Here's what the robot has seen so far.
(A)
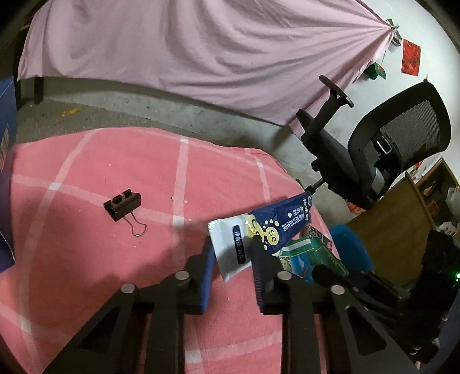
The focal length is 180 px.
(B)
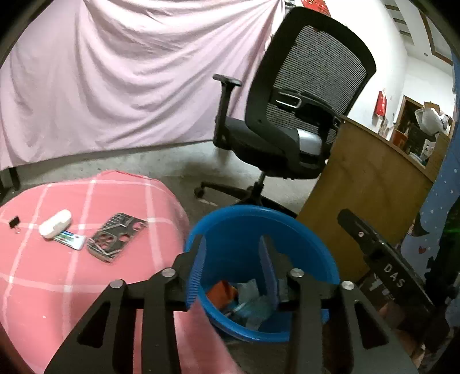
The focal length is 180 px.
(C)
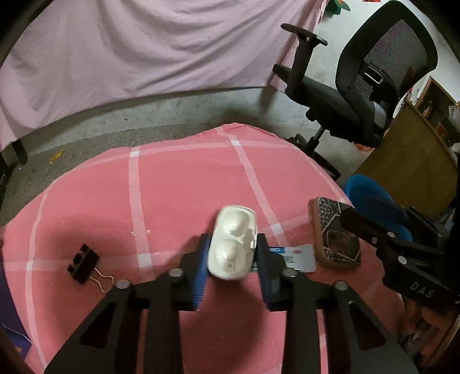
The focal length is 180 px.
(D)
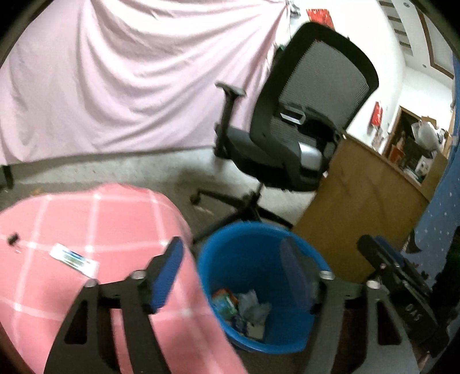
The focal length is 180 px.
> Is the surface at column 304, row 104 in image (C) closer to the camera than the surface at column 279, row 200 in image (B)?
Yes.
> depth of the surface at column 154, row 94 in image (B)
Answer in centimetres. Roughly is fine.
77
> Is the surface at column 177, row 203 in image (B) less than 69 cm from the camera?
Yes.
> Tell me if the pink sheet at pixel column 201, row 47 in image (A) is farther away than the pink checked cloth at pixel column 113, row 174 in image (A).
Yes.
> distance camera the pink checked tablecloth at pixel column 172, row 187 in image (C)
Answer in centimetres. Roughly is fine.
13
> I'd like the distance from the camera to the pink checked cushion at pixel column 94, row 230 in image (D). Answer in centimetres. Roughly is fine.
18
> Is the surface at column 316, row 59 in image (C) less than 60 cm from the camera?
No.
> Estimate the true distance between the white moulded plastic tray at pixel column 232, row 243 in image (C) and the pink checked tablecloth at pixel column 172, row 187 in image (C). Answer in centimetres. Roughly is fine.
6
